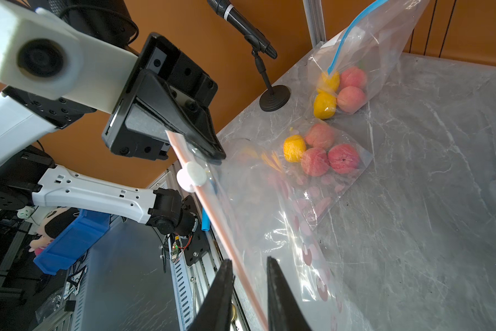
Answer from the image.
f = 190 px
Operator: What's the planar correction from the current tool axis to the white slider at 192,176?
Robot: Left: 36 millimetres, up: 30 millimetres.
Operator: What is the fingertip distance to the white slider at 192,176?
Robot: About 59 millimetres.
